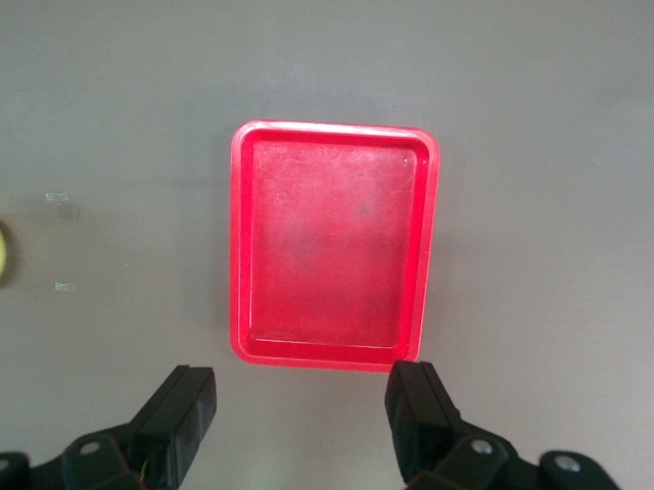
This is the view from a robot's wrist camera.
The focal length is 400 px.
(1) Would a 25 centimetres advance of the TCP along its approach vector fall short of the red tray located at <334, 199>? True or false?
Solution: True.
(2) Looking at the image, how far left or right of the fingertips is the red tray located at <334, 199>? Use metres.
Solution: right: 0.021
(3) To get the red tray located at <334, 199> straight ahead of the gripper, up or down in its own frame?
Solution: up
